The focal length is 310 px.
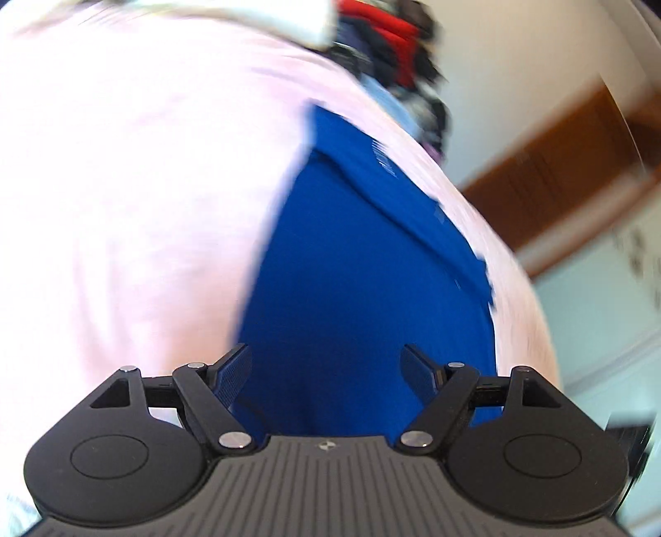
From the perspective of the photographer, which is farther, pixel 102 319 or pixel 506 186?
pixel 506 186

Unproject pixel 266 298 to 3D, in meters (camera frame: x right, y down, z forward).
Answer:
(-0.040, 0.017, 0.206)

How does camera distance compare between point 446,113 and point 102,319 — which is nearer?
point 102,319

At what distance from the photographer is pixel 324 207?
12.08 inches

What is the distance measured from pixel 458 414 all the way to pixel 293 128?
0.362 meters

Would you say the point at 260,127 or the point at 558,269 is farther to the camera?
the point at 558,269

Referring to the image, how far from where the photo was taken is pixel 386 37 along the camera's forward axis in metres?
1.340

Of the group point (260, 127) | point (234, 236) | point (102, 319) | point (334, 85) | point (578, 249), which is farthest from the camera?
point (578, 249)

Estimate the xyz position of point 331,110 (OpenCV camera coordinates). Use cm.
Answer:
(0.9, -27.3, 46.8)

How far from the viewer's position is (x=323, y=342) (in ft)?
0.724

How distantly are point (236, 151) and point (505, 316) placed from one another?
0.610 m

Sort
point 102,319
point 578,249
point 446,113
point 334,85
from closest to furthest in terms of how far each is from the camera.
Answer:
1. point 102,319
2. point 334,85
3. point 578,249
4. point 446,113

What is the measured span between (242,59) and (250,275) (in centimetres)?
37.8

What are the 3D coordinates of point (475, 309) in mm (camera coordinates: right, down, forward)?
(242, 59, 459)

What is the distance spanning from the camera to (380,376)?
0.795 feet

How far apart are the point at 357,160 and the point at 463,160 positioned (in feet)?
7.402

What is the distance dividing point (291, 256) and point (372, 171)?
10.06 inches

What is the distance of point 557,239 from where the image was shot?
2.197 metres

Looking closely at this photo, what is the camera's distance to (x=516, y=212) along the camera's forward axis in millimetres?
2283

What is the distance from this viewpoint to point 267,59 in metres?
0.436

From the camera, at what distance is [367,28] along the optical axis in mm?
1337

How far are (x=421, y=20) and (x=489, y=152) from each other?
1220 mm

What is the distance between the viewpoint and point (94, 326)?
119 millimetres
